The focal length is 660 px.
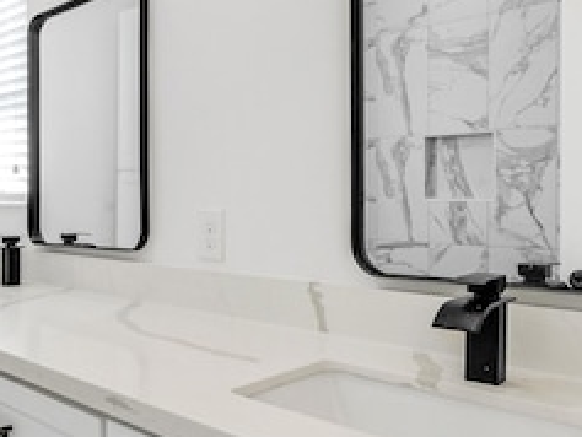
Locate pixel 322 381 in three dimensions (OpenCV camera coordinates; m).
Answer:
(0.04, 0.26, 1.12)

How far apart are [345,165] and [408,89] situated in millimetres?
188

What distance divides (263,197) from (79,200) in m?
0.66

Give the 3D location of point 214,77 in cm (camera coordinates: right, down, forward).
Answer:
(-19, -33, 153)

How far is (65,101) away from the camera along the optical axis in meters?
1.89

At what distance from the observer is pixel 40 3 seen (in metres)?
1.96

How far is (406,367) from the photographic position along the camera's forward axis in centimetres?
111

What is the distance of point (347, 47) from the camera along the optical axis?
1333mm

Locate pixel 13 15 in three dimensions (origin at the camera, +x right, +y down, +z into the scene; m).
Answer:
(-0.96, -0.70, 2.10)

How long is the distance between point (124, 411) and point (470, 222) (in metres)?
0.66

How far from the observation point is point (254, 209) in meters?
1.48

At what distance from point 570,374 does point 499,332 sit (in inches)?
5.7

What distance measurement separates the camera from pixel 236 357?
1135mm

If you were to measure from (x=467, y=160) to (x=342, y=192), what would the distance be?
24cm

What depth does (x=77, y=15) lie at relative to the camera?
6.03 ft

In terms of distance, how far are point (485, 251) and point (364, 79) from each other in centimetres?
38

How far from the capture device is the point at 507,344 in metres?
1.11

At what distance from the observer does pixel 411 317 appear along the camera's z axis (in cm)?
124
